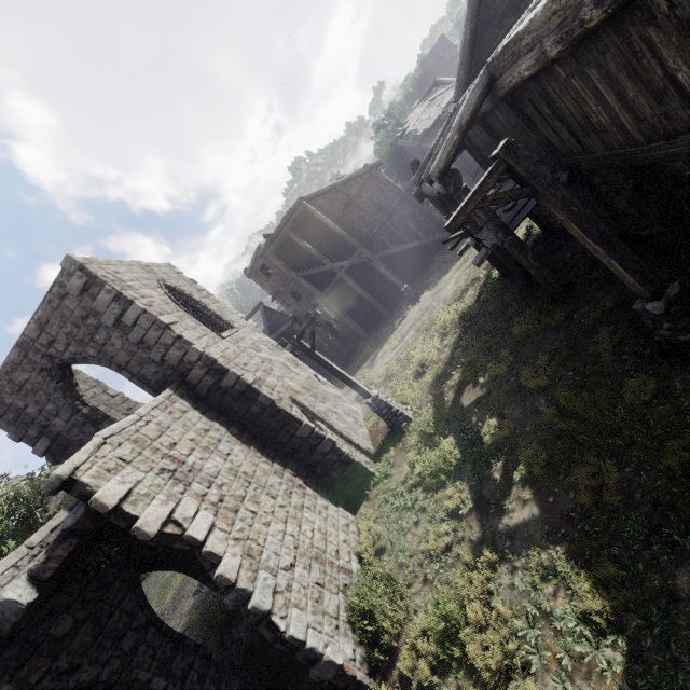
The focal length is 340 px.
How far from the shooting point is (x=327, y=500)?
1064cm

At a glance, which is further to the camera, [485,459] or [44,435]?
[44,435]

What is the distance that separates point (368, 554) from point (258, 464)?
3.80 m

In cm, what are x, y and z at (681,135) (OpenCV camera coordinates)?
(518, -322, 530)

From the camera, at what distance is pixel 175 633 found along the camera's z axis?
7988mm

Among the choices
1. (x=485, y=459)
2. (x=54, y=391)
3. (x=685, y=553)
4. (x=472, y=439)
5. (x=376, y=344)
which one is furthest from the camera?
(x=376, y=344)

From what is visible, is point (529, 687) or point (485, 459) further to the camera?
point (485, 459)

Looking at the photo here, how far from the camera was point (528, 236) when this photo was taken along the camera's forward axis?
1503 cm

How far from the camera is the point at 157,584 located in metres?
23.5

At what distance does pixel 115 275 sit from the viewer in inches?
427

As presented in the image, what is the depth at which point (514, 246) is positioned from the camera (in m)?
9.09

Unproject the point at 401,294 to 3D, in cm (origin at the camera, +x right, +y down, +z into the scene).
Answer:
(451, -400, 2750)

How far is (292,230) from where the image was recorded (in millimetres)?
25344

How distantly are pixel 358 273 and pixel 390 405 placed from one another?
1710 cm

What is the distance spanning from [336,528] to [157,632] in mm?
4651

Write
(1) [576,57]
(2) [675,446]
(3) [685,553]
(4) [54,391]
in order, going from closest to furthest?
(3) [685,553], (2) [675,446], (1) [576,57], (4) [54,391]

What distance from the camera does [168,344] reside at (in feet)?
34.0

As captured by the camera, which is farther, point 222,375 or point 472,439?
point 222,375

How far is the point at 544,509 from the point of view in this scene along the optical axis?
6.35 m

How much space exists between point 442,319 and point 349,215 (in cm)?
1423

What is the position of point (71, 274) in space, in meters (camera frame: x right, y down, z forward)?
(-7.90, -2.04, 9.98)

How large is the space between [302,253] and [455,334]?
16.7 m

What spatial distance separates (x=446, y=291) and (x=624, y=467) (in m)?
13.9
